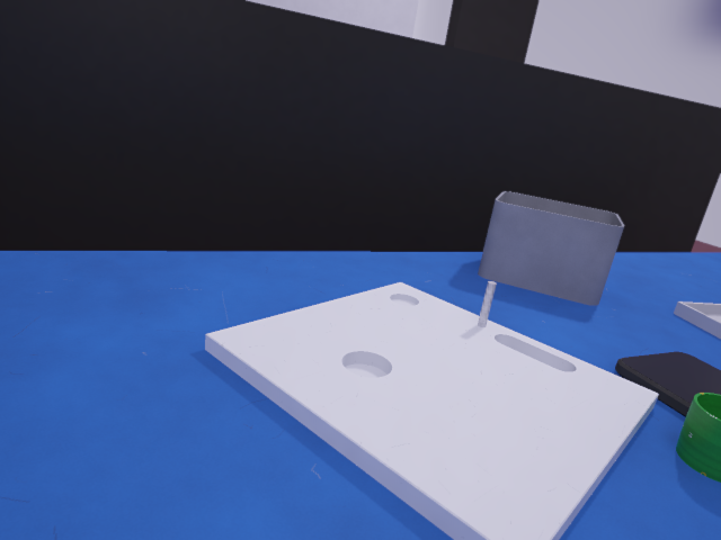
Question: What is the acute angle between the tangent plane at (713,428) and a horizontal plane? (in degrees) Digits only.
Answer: 90

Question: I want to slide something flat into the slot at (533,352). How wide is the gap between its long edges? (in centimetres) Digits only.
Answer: 1.7

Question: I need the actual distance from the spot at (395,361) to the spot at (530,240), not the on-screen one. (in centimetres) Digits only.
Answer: 21.9

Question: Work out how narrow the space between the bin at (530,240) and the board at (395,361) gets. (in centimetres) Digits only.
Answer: 10.5

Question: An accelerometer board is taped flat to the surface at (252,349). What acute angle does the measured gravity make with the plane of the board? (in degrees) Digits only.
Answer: 90

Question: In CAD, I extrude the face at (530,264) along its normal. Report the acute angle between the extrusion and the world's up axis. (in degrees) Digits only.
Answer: 90

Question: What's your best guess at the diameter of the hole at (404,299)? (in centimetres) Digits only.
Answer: 2.0

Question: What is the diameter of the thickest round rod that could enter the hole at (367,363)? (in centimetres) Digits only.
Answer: 2.6

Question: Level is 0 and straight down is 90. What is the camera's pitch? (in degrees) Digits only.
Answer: 19

